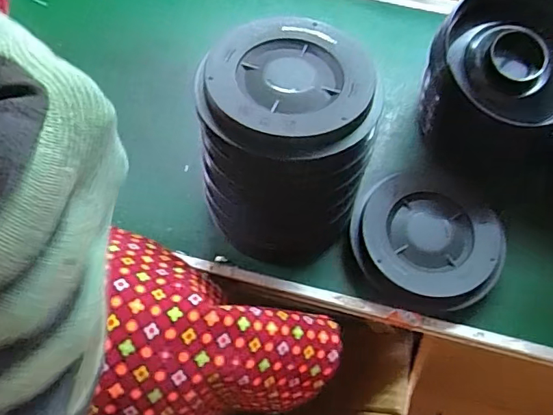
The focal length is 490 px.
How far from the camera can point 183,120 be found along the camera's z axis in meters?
0.48

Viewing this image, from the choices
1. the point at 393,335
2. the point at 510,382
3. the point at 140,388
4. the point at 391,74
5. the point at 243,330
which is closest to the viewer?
the point at 140,388

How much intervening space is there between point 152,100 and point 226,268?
0.641 feet

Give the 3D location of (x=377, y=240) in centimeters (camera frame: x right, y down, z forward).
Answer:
(8.1, 2.7, 39.4)

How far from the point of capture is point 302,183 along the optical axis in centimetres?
40.0

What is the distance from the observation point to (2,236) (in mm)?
106

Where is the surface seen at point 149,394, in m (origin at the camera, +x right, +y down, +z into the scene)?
(-0.070, 0.102, 0.270)

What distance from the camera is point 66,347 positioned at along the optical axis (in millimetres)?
132

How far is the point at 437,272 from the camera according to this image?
384mm

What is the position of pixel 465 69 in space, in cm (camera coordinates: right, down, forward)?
(15.6, -11.4, 40.7)

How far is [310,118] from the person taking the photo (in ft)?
0.98

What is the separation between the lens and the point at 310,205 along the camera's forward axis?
40.4cm

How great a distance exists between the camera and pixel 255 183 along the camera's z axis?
0.40 metres

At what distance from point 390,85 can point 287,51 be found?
189 millimetres

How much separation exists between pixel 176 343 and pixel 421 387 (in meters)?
0.52

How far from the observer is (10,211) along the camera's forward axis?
0.350 feet

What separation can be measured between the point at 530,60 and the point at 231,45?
0.24m

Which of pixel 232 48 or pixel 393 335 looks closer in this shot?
pixel 232 48

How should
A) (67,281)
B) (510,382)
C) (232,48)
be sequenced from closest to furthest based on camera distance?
(67,281)
(232,48)
(510,382)

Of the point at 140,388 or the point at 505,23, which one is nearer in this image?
the point at 140,388

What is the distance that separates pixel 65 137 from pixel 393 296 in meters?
0.32

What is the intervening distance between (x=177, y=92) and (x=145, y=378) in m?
0.31

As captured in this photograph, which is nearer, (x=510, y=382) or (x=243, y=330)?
(x=243, y=330)
